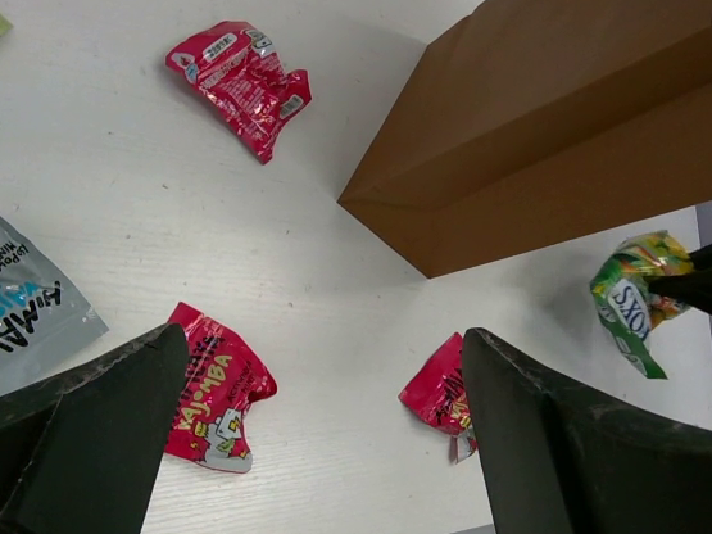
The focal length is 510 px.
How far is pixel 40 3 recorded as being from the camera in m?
0.315

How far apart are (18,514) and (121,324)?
25.9cm

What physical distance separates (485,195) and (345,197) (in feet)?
0.379

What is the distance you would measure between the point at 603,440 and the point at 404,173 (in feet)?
0.963

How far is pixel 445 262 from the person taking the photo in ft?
1.354

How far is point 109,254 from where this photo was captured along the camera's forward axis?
314 millimetres

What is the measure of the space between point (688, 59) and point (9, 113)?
357 millimetres

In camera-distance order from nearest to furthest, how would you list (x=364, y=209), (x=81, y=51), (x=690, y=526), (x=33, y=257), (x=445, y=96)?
(x=690, y=526), (x=33, y=257), (x=81, y=51), (x=445, y=96), (x=364, y=209)

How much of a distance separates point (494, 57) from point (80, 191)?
284 mm

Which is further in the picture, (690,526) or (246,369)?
(246,369)

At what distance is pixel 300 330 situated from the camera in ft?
1.241

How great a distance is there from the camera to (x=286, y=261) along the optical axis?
381 millimetres

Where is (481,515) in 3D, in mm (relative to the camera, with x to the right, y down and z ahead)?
(112, 222, 446)

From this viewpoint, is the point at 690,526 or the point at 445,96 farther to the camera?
the point at 445,96

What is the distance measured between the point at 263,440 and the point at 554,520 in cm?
29.4

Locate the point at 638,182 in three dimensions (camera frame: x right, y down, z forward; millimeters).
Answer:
(148, -44, 268)

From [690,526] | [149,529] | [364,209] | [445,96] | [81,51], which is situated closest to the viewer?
[690,526]

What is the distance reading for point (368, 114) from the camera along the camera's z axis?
44.7cm

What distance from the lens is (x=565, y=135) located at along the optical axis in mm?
277

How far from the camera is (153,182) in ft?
1.101

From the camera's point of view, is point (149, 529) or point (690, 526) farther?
point (149, 529)

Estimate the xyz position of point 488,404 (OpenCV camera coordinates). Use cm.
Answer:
(3.2, 3.4, 12.3)

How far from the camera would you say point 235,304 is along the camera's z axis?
0.354 metres
